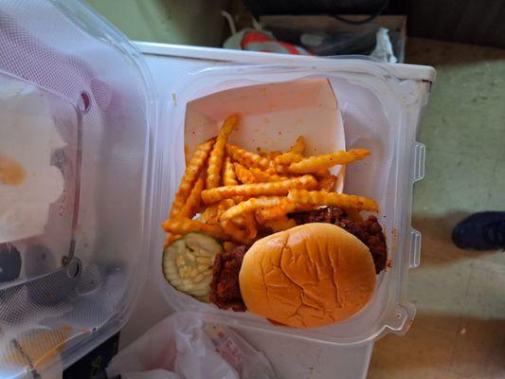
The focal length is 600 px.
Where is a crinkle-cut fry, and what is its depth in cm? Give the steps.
Location: (259, 189)
Edges: (202, 196), (316, 181)
Size in pixels = √((316 - 202)² + (196 - 181)²) = 115 px
Actual size ≈ 8.8 cm
Depth = focal length × actual size / size in pixels = 600 × 8.8 / 115 = 45.9 cm
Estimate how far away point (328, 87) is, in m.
0.478
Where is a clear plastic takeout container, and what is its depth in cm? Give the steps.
Location: (367, 176)
Edges: (233, 65), (412, 318)
Size in pixels = √((412 - 233)² + (318 - 65)²) = 310 px
Actual size ≈ 24.6 cm
Depth = focal length × actual size / size in pixels = 600 × 24.6 / 310 = 47.6 cm
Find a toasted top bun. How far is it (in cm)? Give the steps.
Location: (307, 276)
Edges: (240, 281), (374, 270)
Size in pixels = √((374 - 240)² + (281 - 270)²) = 134 px
Actual size ≈ 9.6 cm
Depth = focal length × actual size / size in pixels = 600 × 9.6 / 134 = 43.0 cm
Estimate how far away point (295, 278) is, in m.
0.424
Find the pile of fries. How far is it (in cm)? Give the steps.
Location: (254, 189)
Edges: (172, 204), (368, 154)
Size in pixels = √((368 - 172)² + (204 - 154)²) = 202 px
Actual size ≈ 15.8 cm
Depth = focal length × actual size / size in pixels = 600 × 15.8 / 202 = 46.9 cm
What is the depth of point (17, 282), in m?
0.417
